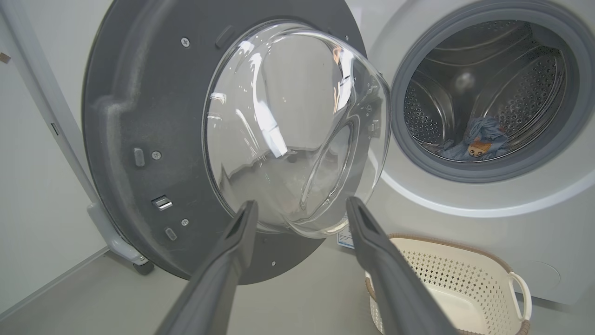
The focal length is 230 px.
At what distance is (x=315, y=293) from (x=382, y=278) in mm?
616

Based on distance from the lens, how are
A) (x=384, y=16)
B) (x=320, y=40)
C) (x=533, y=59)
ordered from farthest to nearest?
(x=533, y=59)
(x=384, y=16)
(x=320, y=40)

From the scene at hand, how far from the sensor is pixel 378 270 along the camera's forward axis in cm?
7.1

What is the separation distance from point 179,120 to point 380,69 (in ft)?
1.38

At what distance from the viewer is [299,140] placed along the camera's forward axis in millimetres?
258

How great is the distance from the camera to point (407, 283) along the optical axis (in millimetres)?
62

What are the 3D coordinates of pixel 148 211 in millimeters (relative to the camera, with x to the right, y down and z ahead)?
(-137, 30, 205)

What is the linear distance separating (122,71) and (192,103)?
0.06 meters

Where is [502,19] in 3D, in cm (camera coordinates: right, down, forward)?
(33.1, -25.7, 34.2)

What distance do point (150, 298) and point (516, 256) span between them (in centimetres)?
94.0

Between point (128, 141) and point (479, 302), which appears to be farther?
point (479, 302)

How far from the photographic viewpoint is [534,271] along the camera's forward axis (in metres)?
0.48

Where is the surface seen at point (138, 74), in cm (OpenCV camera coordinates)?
(-12.7, -8.3, 17.5)

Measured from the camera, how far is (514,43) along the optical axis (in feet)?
1.85

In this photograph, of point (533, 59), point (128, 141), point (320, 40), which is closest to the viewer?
point (128, 141)

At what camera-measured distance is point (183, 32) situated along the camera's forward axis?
188mm

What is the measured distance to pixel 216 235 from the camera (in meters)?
0.26

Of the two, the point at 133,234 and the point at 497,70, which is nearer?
the point at 133,234

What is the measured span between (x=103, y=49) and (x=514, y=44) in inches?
34.24

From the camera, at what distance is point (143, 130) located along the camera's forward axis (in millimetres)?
185

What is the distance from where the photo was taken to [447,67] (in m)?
0.67

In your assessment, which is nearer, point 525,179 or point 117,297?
point 525,179

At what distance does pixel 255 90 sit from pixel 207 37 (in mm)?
62
